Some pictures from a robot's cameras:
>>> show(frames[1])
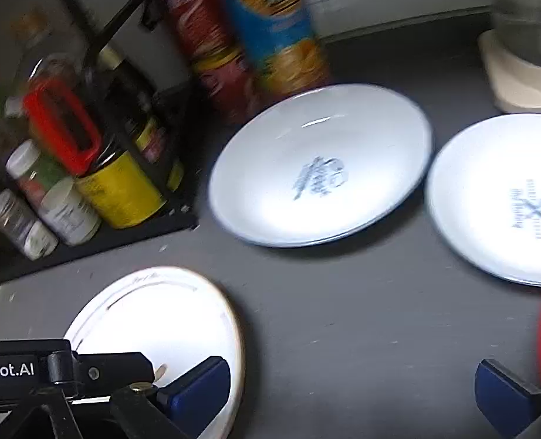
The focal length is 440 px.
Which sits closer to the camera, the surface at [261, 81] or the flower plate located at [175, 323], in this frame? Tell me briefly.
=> The flower plate located at [175, 323] sits closer.
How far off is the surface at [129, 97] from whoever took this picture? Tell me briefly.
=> Estimated at 394 millimeters.
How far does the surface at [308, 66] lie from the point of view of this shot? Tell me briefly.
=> Approximately 427 millimeters.
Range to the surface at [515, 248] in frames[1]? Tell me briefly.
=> Maybe 275 millimeters.
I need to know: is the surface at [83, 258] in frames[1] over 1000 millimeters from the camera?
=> no
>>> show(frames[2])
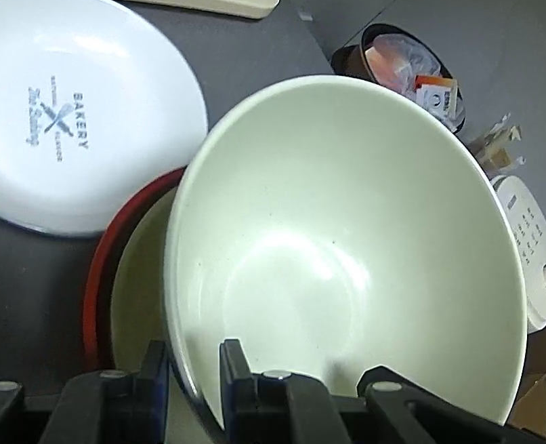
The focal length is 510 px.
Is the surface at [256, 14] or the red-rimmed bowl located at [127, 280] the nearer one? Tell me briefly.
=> The red-rimmed bowl located at [127, 280].
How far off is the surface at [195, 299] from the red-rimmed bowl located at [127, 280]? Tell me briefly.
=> Straight line: 26 millimeters.
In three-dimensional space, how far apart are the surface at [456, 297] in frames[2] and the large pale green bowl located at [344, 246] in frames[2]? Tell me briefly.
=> Around 54 millimeters.
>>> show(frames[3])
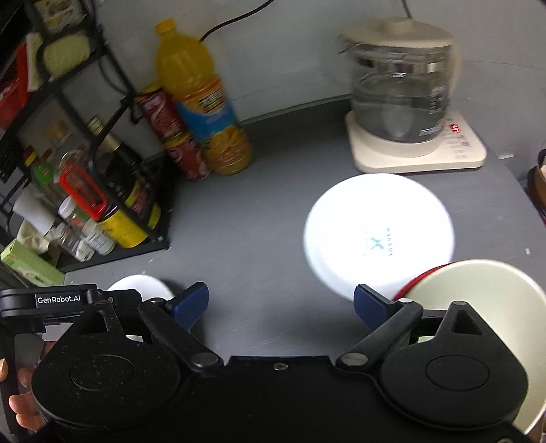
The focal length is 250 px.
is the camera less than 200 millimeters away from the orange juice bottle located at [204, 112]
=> no
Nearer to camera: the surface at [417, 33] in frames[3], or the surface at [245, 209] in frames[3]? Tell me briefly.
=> The closer one is the surface at [417, 33] in frames[3].
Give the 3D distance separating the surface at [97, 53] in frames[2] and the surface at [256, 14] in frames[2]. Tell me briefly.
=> Around 162 millimeters, point to point.
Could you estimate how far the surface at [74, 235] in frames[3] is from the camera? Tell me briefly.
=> It's roughly 373 millimeters from the lens.
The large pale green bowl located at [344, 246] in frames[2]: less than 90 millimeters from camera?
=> no
